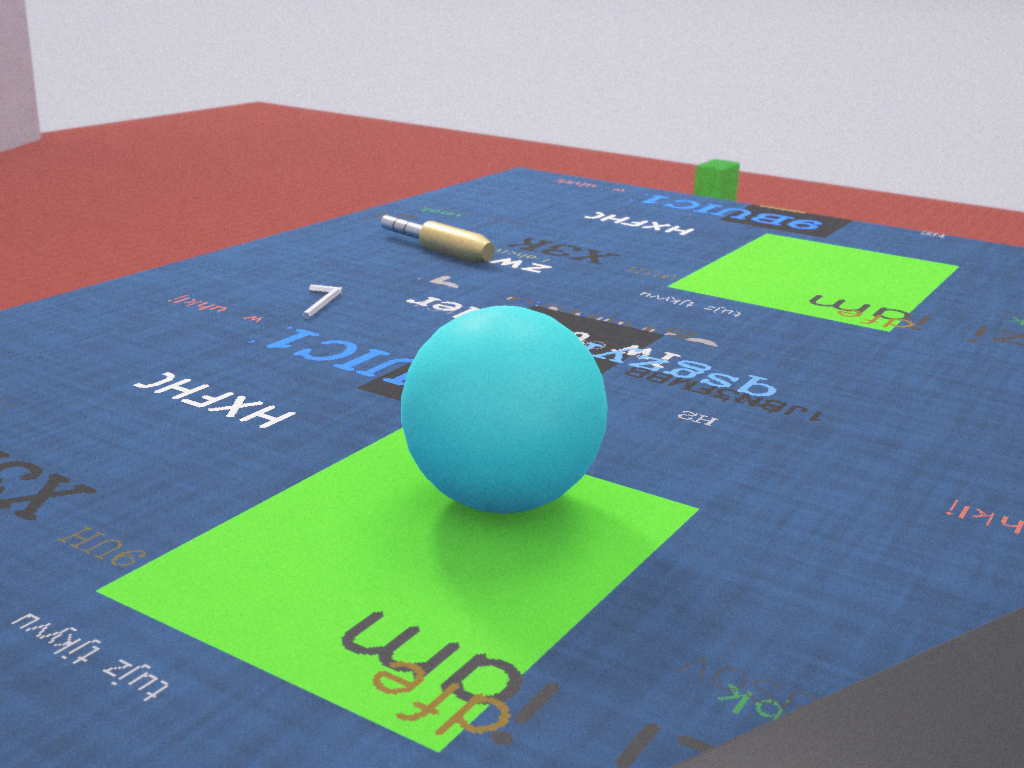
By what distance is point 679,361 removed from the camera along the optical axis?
1.267ft

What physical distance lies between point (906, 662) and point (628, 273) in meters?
0.285

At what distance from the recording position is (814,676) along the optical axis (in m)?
0.225

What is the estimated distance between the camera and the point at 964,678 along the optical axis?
0.696ft

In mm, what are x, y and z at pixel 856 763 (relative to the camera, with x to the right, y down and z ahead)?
(57, 62, 189)

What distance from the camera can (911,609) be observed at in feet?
0.815

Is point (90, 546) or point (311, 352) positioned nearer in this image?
point (90, 546)

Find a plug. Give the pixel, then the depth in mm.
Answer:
(444, 239), 492 mm

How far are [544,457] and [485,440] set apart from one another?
0.046ft

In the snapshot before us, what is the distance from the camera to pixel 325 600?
0.244 meters

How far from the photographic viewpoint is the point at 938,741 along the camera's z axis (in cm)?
19.5

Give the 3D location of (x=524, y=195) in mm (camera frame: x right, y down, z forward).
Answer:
(7, -100, 614)

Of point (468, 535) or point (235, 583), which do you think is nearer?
point (235, 583)

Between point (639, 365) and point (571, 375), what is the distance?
0.405 ft

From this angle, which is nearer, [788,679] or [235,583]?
[788,679]

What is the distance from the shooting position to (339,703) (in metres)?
0.212

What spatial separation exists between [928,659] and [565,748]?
7.2 cm

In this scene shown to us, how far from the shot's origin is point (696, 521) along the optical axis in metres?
0.282
